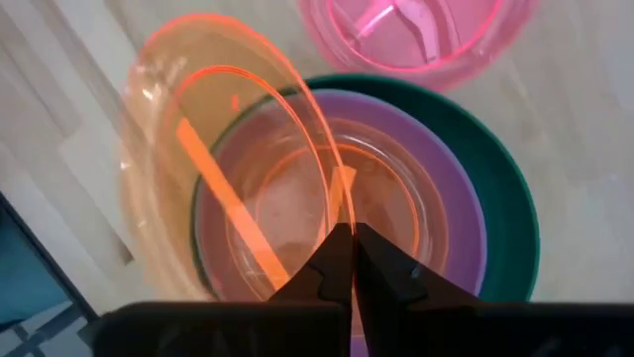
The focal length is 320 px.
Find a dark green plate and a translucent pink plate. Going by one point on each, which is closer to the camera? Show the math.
Dark green plate: pixel (480, 153), depth ≈ 19.2 cm
Translucent pink plate: pixel (426, 41), depth ≈ 21.8 cm
Depths: 19.2 < 21.8
Answer: dark green plate
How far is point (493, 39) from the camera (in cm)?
21.0
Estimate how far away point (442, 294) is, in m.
0.060
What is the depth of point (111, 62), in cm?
26.3
